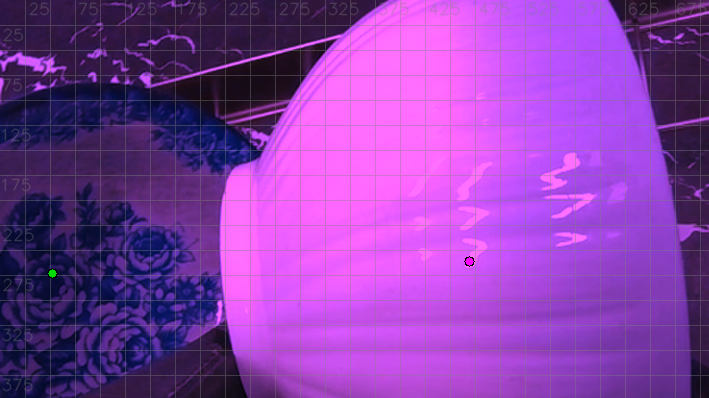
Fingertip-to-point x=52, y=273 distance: 12.0cm.
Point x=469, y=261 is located 7.6cm from the end effector's fingertips.
